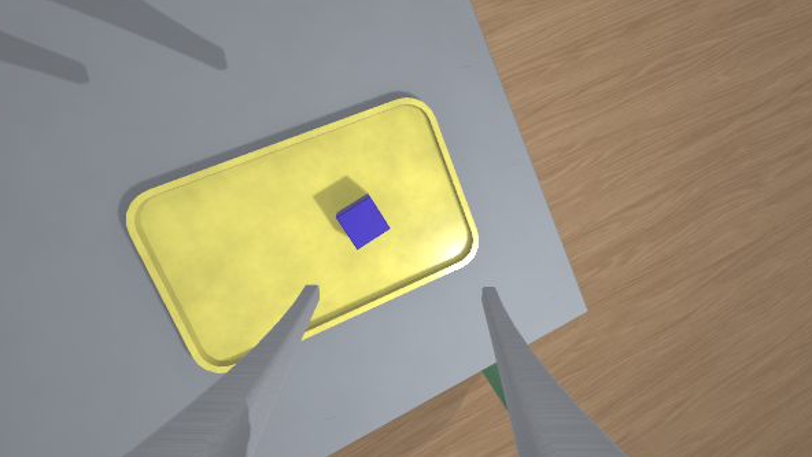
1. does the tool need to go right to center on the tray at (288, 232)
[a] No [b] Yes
a
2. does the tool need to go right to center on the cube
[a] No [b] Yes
a
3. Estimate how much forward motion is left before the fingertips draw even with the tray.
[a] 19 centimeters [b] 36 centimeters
a
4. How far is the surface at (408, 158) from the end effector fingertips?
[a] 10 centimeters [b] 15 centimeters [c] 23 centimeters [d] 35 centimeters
c
